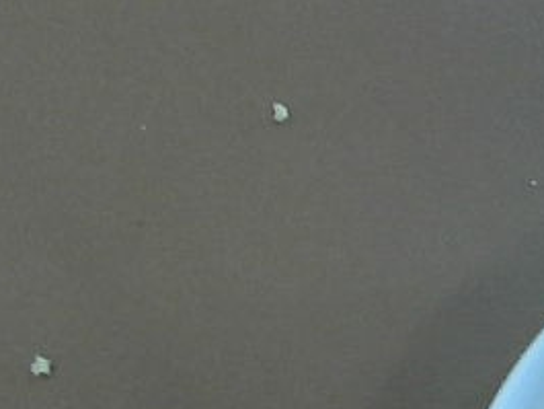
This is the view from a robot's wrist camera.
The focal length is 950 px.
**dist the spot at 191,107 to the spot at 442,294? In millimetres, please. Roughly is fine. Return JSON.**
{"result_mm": 69}

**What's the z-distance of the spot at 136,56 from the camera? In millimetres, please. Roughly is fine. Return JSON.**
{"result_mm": 219}

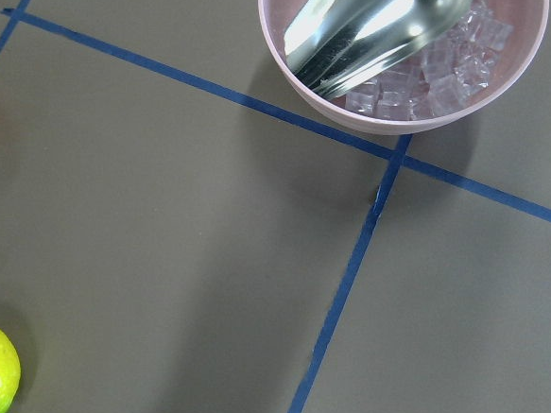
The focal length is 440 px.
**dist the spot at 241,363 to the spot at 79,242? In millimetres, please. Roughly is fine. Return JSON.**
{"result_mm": 177}

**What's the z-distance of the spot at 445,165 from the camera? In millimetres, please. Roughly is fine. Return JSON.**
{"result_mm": 383}

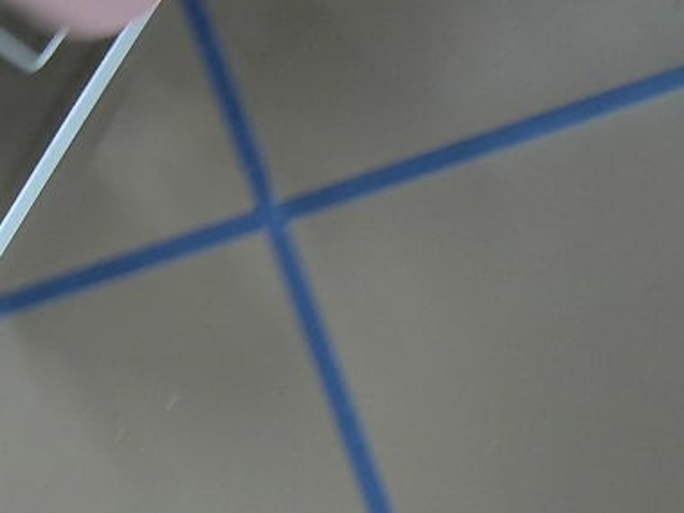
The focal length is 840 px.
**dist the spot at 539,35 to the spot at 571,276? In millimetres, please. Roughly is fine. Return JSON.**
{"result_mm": 108}

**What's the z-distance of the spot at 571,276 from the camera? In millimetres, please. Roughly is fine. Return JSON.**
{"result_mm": 365}

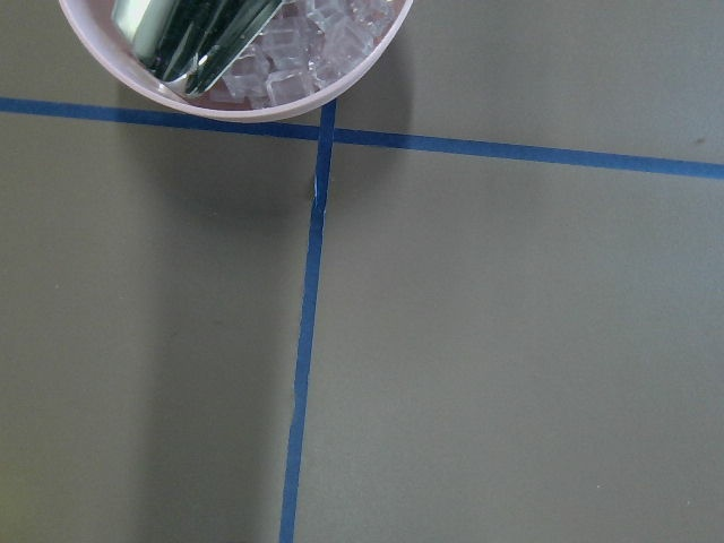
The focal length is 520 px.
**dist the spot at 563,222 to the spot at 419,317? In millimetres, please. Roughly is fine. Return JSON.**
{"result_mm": 123}

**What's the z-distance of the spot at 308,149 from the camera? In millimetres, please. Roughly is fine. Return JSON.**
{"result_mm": 370}

